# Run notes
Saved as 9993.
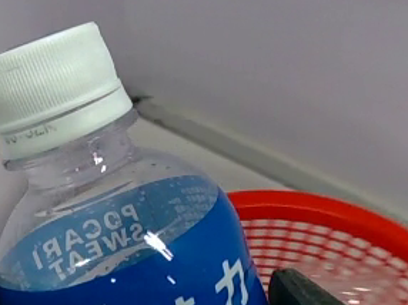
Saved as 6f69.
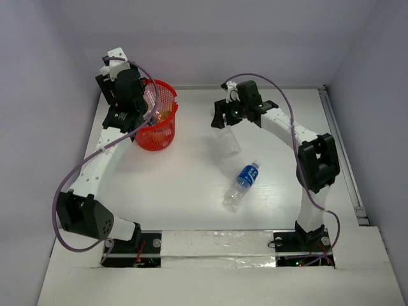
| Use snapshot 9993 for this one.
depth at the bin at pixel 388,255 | 0.32 metres. |
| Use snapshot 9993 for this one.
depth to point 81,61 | 0.12 metres. |
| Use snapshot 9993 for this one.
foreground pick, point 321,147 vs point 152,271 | Point 152,271. |
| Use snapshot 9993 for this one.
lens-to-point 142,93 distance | 0.68 metres. |
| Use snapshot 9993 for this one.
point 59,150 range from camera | 0.11 metres. |
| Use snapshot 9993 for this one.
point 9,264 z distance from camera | 0.11 metres. |
